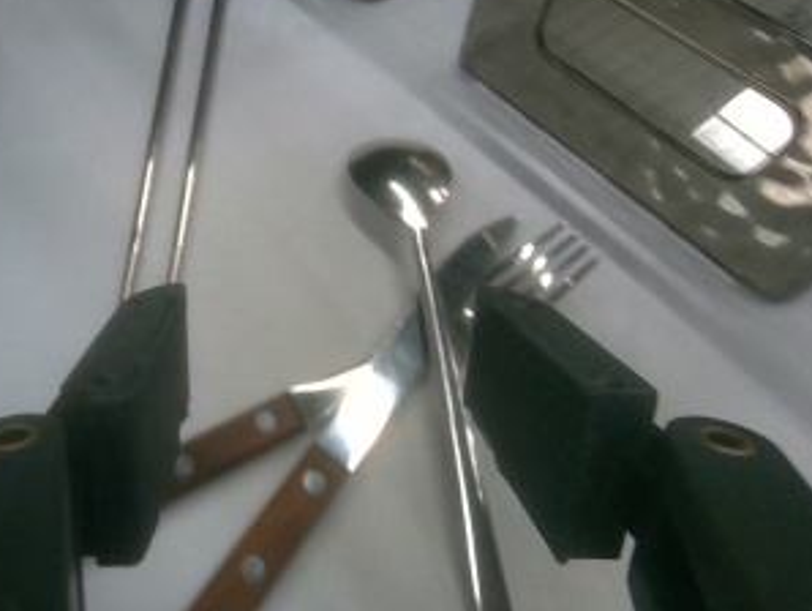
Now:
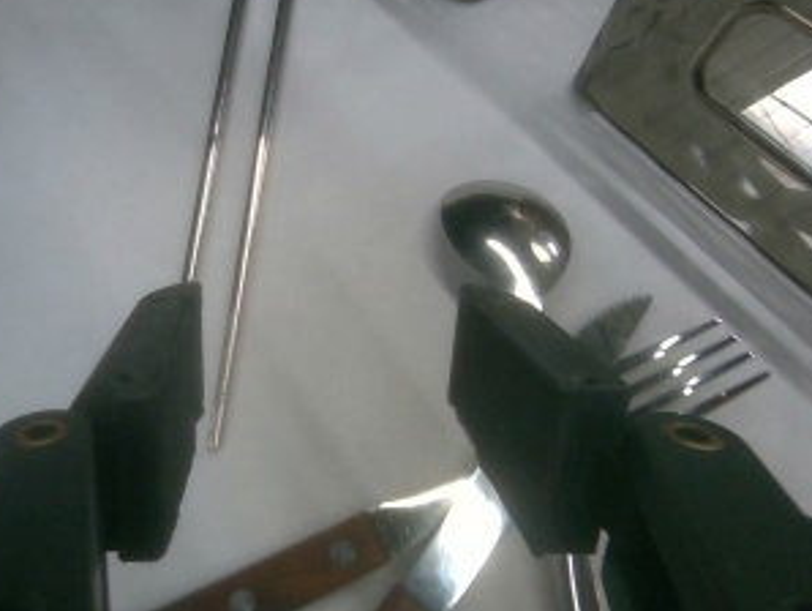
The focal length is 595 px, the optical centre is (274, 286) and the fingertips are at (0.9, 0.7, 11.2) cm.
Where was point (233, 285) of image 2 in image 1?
[176, 227]
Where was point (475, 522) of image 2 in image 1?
[373, 399]
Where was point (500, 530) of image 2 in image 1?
[394, 401]
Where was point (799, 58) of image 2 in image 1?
[616, 23]
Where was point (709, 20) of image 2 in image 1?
out of view
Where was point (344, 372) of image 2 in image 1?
[271, 290]
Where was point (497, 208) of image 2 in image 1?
[397, 159]
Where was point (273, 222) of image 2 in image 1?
[210, 178]
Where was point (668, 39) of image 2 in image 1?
[517, 13]
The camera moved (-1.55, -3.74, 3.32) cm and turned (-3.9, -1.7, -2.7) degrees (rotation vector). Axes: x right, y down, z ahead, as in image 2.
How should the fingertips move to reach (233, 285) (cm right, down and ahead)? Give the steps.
Same point in image 1: (176, 227)
Lens distortion: small
With the camera's turn undone = (176, 227) rotated by (3.9, 1.7, 2.7) degrees = (197, 182)
Parallax in y = 182 − 285 = -103 px
Pixels from centre = 182 − 286 = -104 px
Depth = (focal length × move down − pixels from centre × move ahead) ÷ parallax = (595 × (-3.74) − (-104) × 3.32) ÷ (-103) = (-2225.3 − (-345.28)) ÷ (-103) = -1880.02 ÷ (-103) = 18.3 cm
Right of the camera = (x − centre x) × depth ÷ focal length = (233 − 274) × 18.3 ÷ 595 = -1.3 cm
Down from the camera = (y − centre y) × depth ÷ focal length = (285 − 286) × 18.3 ÷ 595 = 0.0 cm
Offset = (right, down, depth) − fingertips = (-1.3, 0.0, 18.3) − (0.9, 0.7, 11.2) = (-2.2, -0.7, 7.1) cm
Between the fingers? no
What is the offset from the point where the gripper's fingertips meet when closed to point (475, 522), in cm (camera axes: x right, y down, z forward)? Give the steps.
Same point in image 1: (373, 399)
Lens distortion: small
With the camera's turn undone = (373, 399) rotated by (3.9, 1.7, 2.7) degrees = (386, 363)
Parallax in y = 363 − 522 = -159 px
Pixels from centre = 363 − 286 = 77 px
Depth = (focal length × move down − pixels from centre × move ahead) ÷ parallax = (595 × (-3.74) − 77 × 3.32) ÷ (-159) = (-2225.3 − 255.64) ÷ (-159) = -2480.94 ÷ (-159) = 15.6 cm
Right of the camera = (x − centre x) × depth ÷ focal length = (475 − 274) × 15.6 ÷ 595 = 5.3 cm
Down from the camera = (y − centre y) × depth ÷ focal length = (522 − 286) × 15.6 ÷ 595 = 6.2 cm
Offset = (right, down, depth) − fingertips = (5.3, 6.2, 15.6) − (0.9, 0.7, 11.2) = (4.4, 5.5, 4.4) cm
Between the fingers? no
